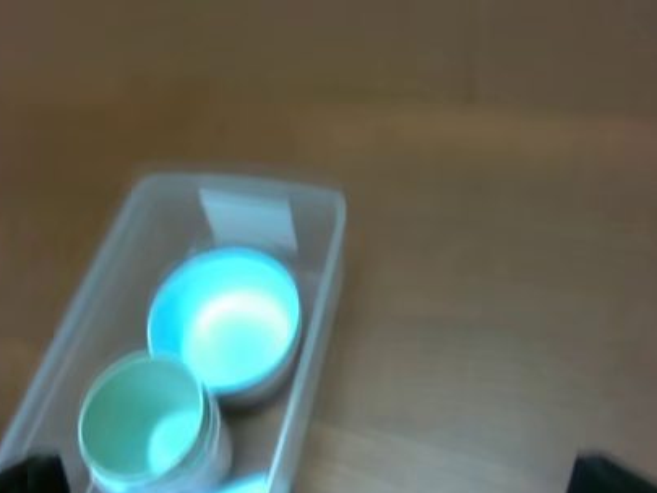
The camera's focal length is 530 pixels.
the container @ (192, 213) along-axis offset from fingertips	396 mm
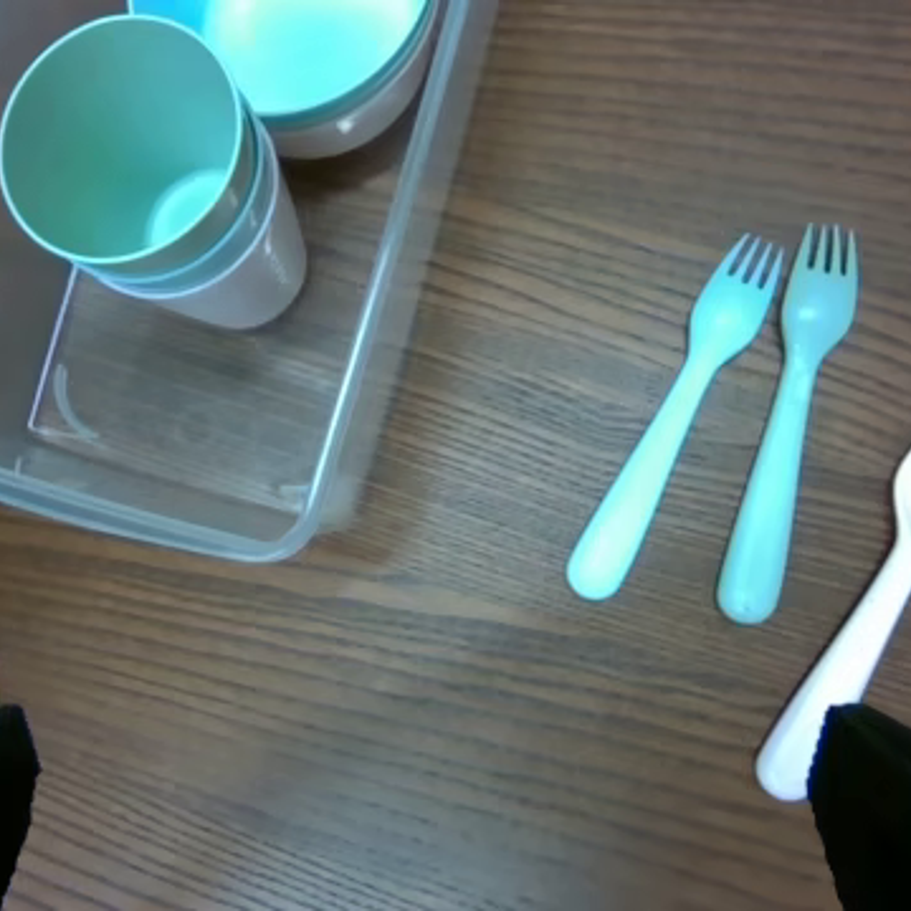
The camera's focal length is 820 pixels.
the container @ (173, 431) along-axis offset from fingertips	260 mm
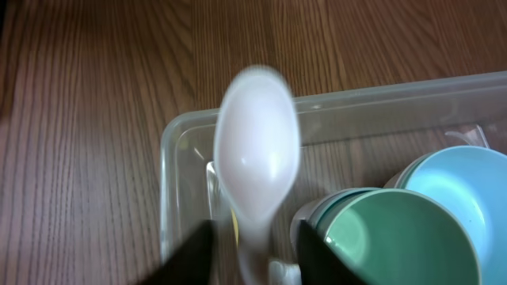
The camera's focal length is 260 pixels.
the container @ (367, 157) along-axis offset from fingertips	158 mm
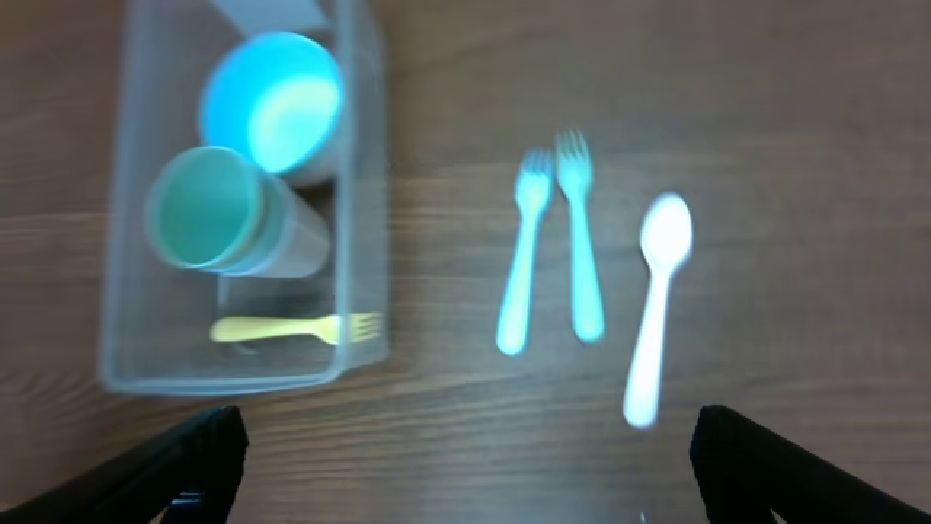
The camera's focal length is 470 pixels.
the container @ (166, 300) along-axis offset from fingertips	247 mm
